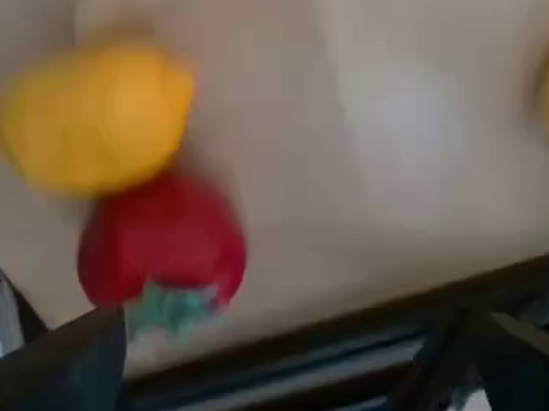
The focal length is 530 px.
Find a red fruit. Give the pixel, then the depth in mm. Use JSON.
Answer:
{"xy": [161, 249], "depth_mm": 202}

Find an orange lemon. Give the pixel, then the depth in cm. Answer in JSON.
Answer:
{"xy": [95, 113], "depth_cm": 17.9}

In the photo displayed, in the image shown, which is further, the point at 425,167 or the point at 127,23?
the point at 425,167

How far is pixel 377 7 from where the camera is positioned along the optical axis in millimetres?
213

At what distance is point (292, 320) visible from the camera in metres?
0.29

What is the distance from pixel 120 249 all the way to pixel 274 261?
0.09 meters

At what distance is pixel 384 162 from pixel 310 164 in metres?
0.03

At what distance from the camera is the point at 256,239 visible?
10.33 inches

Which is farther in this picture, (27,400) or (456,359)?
(456,359)

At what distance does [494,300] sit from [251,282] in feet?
0.41

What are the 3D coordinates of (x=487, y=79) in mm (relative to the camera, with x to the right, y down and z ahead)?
(90, -53, 231)

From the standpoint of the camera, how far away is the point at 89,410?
84 mm

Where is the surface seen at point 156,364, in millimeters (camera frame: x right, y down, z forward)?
(-68, 92, 300)

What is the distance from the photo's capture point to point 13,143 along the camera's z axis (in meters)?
0.18

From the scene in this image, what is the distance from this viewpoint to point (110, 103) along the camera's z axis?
0.18m

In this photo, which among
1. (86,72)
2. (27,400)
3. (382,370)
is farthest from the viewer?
(382,370)

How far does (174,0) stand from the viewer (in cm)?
20.4

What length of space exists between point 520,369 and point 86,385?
0.07 metres

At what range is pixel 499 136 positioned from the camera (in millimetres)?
245
